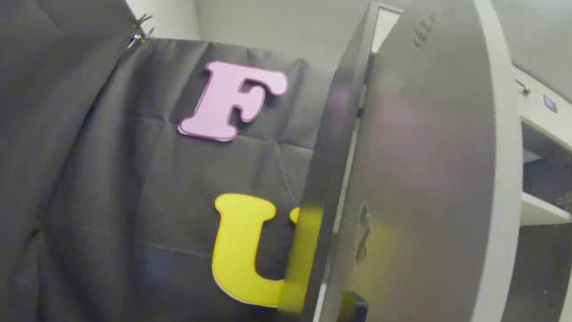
the point at <273, 57> depth from viewpoint: 47.0 centimetres.
less depth (the point at <266, 76> vs the point at <325, 35>): The point at <266, 76>.
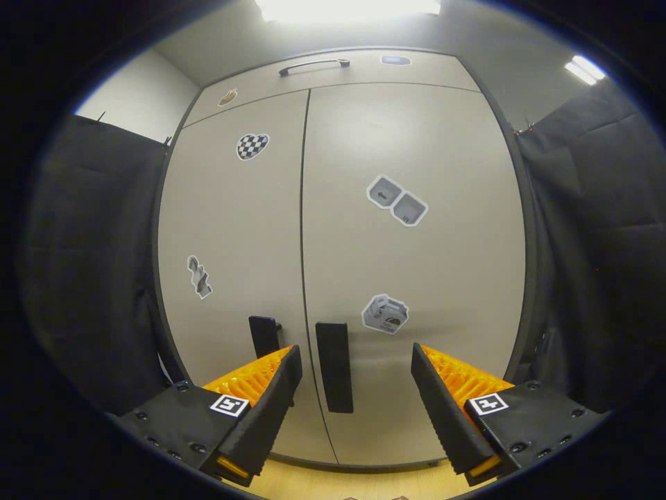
the point at <531, 349> depth from viewpoint: 54.8 centimetres.
less depth (the point at <540, 285> vs the point at <336, 297>): The point at <336, 297>.
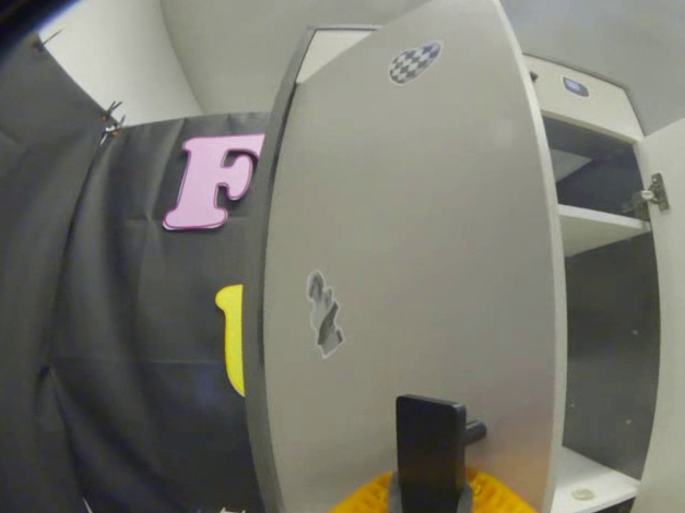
the point at <240, 147> depth from viewpoint: 38.0 centimetres.
less depth (the point at <321, 480> vs the point at <191, 289>): The point at <321, 480>.
